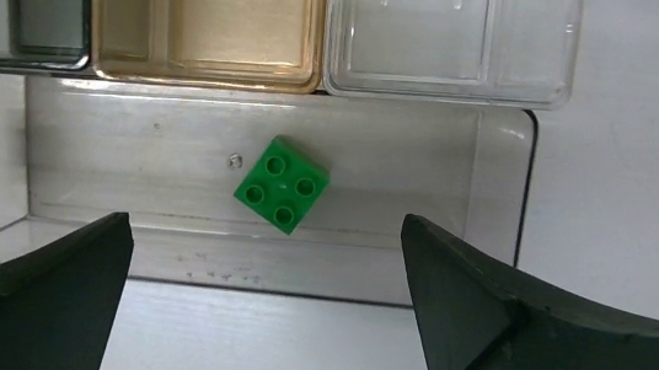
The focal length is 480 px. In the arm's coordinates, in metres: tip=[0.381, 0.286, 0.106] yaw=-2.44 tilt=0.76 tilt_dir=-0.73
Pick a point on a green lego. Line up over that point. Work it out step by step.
Green lego: at (285, 183)
Going straight down, the gripper lands at: (290, 191)
Gap right in the picture: about -0.002 m
Gap up in the picture: about 0.003 m
Picture right, in the arm's axes = (cos(yaw), sin(yaw)) = (cos(-2.44), sin(-2.44)) = (-0.764, -0.645)
Picture up, in the arm's axes = (-sin(yaw), cos(yaw)) = (0.645, -0.764)
Move = gap right * picture right + gap up * picture up = -0.002 * (-0.764, -0.645) + 0.003 * (0.645, -0.764) = (0.003, -0.001) m
Goal = tip + move = (0.381, 0.286) + (0.003, -0.001) = (0.384, 0.285) m
Length of the move = sqrt(0.003^2 + (-0.001)^2) = 0.003 m
Lined up before the move (within 0.02 m)? 0.003 < 0.02, so yes
